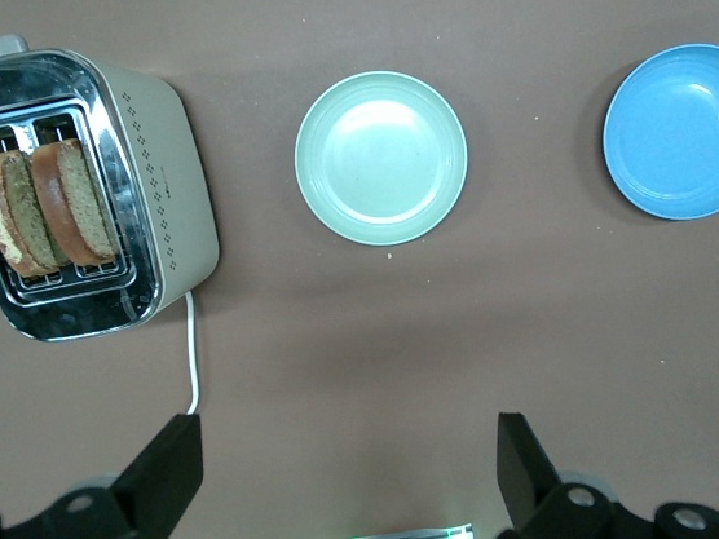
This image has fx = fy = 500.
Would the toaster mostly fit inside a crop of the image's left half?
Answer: yes
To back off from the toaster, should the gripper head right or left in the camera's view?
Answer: right
